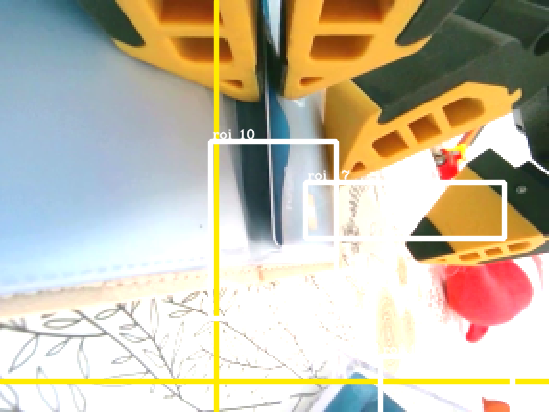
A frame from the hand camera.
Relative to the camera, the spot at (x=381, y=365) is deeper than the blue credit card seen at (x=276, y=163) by 0.070 m.
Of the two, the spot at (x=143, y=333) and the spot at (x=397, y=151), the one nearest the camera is the spot at (x=143, y=333).
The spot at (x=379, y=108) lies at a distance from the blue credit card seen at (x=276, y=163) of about 0.037 m.
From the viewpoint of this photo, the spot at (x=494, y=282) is 0.318 m away.
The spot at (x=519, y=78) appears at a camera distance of 0.092 m.
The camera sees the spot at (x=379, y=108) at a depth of 0.101 m.
